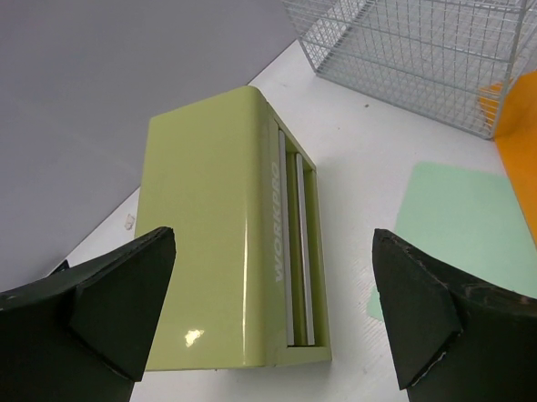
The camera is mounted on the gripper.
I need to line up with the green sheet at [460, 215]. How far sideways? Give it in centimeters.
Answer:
22 cm right.
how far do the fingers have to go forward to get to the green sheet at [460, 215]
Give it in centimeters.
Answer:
Around 18 cm.
